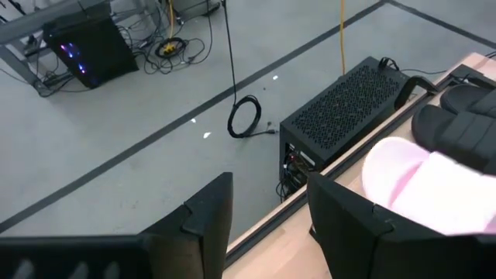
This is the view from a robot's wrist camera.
Treating the image as a 2D array with row 0 at the bottom, is the black slide @ (457, 135) in a lower-numbered row than the light pink slide @ (417, 183)?
no
Which is nearer to bumping into the bottom border of the picture: the black slide @ (457, 135) or the light pink slide @ (417, 183)?
the light pink slide
Would panning the wrist camera slightly right bring the light pink slide @ (417, 183) nearer the image centre?
yes
